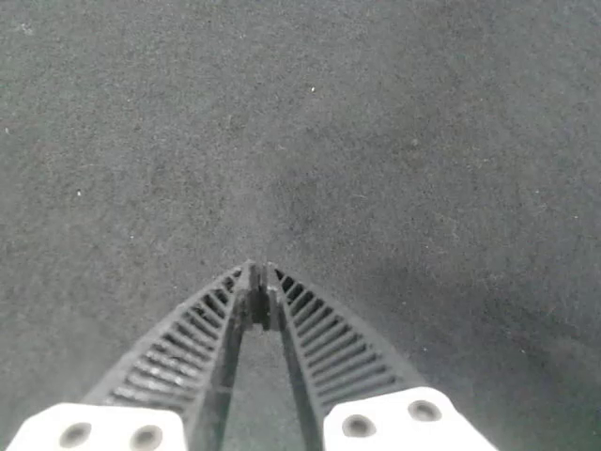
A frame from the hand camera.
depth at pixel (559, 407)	14 centimeters
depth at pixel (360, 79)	17 centimeters
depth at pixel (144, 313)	17 centimeters
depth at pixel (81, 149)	18 centimeters
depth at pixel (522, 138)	16 centimeters
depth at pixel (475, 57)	17 centimeters
